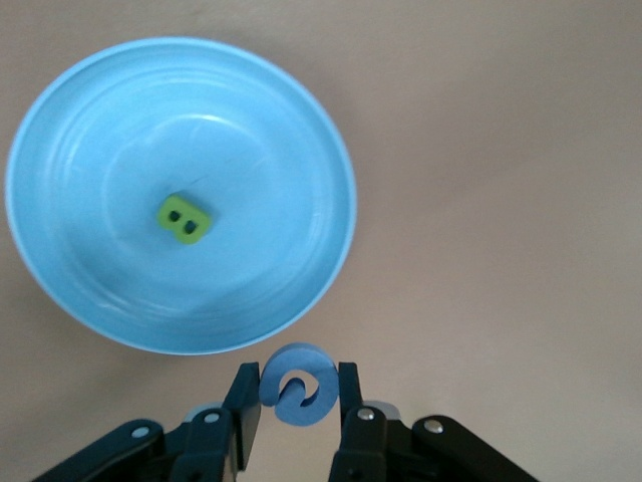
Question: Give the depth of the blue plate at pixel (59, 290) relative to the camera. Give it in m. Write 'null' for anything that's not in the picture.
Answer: The depth is 0.230 meters.

